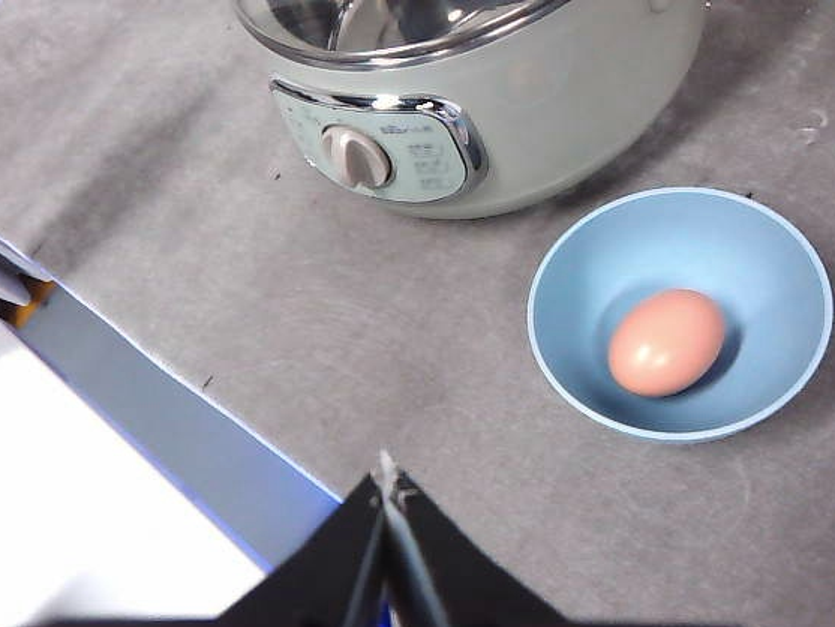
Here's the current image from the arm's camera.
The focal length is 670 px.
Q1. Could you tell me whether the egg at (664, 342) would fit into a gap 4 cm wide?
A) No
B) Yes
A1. A)

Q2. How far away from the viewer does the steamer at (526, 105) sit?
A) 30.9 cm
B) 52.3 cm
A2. A)

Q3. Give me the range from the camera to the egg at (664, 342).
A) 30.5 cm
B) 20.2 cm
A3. A)

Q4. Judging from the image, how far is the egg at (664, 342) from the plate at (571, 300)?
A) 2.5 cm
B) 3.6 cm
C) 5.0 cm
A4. C)

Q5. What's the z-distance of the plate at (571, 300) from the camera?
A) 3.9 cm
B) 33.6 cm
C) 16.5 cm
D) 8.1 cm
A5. B)

